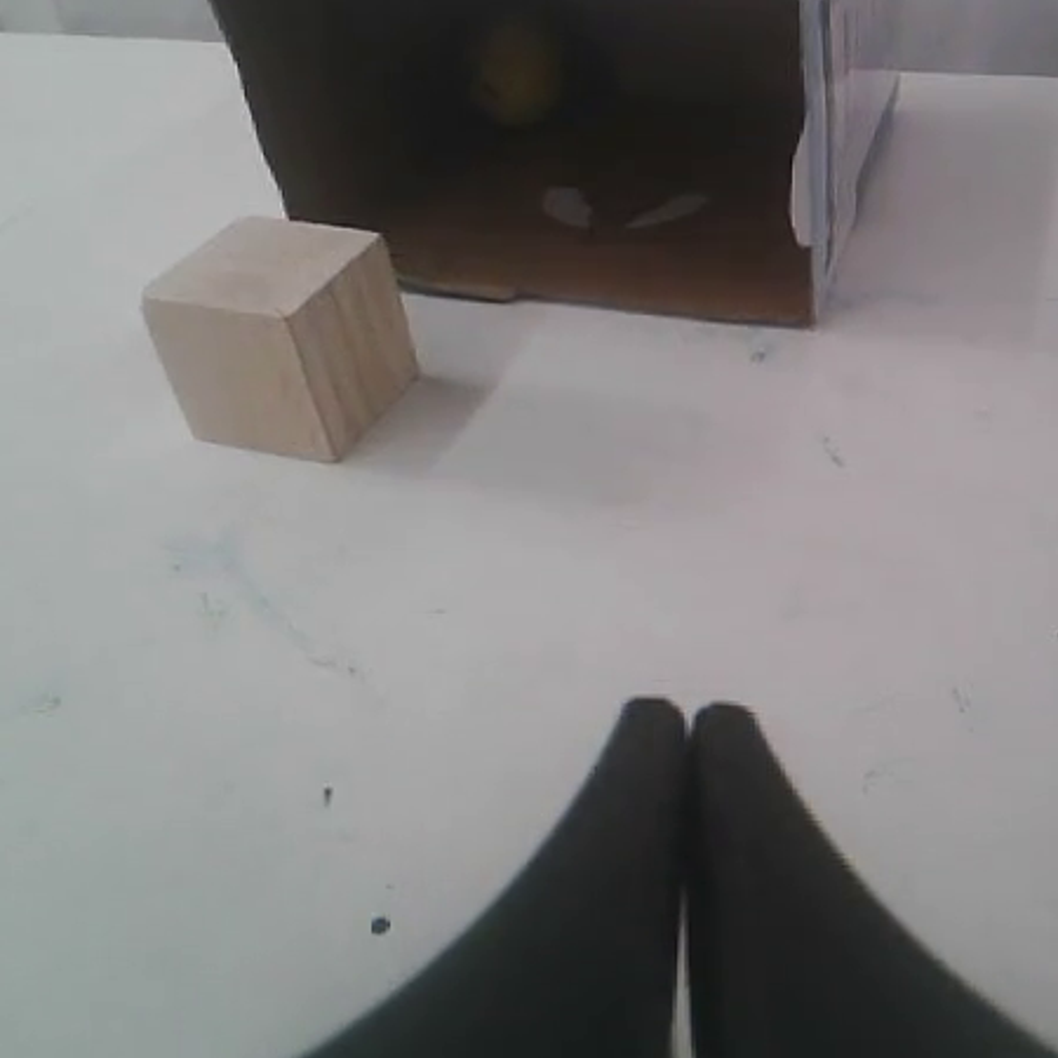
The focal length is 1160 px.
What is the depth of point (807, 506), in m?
0.38
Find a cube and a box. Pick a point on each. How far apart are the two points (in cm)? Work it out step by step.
Cube: pixel (290, 332), depth: about 37.9 cm
Box: pixel (838, 114), depth: about 45.6 cm
Offset across the image: about 21.1 cm
Depth offset = 45.6 - 37.9 = 7.7 cm
Total distance = sqrt(offset across the image^2 + depth offset^2) = sqrt(21.1^2 + 7.7^2) = 22.5 cm
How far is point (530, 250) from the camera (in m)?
0.53
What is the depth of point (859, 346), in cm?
45.4
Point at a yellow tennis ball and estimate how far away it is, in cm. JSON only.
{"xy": [513, 69], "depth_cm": 61.3}
